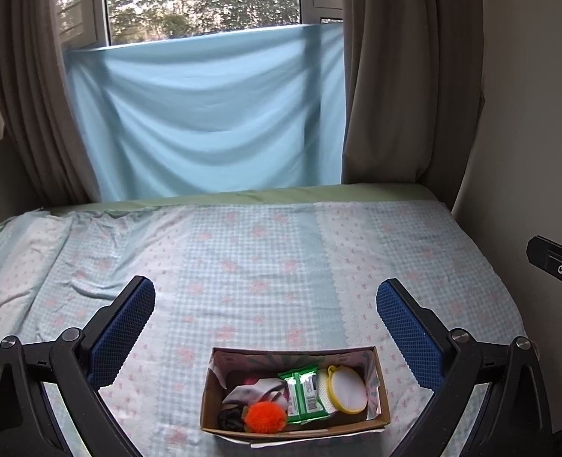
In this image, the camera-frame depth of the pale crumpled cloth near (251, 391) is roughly 43.2cm.
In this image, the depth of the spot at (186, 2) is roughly 71.7cm.
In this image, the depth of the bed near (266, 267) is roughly 74.2cm.
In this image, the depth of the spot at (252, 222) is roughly 87.7cm.
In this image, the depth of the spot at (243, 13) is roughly 78.1cm.
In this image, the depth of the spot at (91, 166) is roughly 97.1cm.
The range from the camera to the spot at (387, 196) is 97.8cm.
